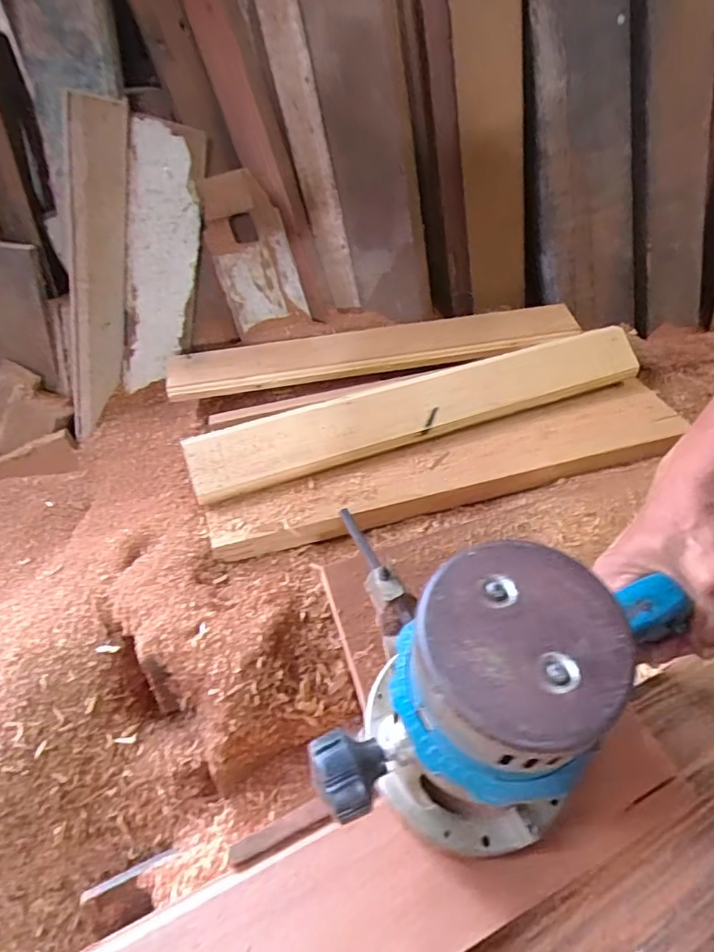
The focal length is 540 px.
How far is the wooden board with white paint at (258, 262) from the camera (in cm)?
90.3
